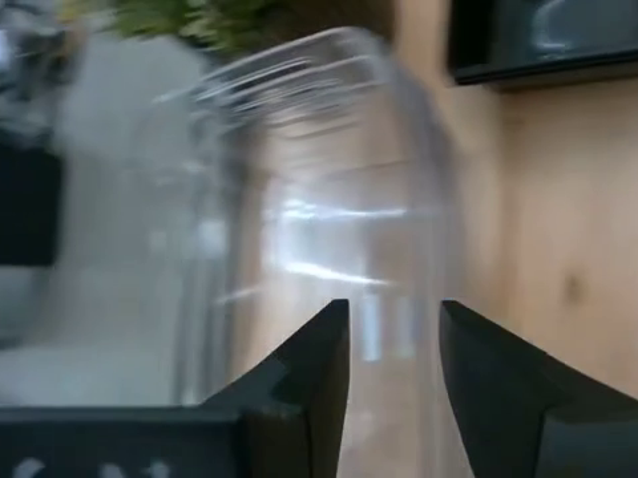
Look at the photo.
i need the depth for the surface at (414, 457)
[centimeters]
31.3 centimeters or so.
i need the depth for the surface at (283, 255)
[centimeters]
40.1 centimeters or so.
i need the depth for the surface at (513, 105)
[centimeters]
29.5 centimeters or so.
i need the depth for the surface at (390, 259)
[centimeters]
34.1 centimeters or so.
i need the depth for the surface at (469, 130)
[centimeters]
31.2 centimeters or so.
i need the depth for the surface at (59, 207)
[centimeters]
177.9 centimeters or so.
